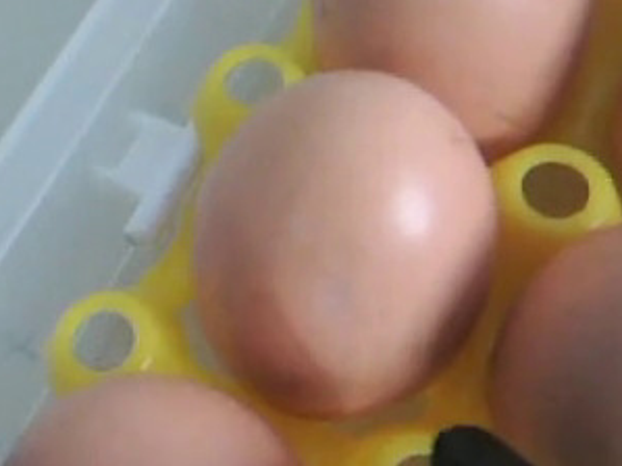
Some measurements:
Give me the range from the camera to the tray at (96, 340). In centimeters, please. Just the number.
15.5
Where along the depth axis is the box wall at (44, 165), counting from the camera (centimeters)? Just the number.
13.6
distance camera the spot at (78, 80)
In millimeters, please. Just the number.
141
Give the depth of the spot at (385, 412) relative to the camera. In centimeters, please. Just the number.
14.6
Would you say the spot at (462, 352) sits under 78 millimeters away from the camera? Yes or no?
No.
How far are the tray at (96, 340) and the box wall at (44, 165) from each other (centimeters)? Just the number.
3.2
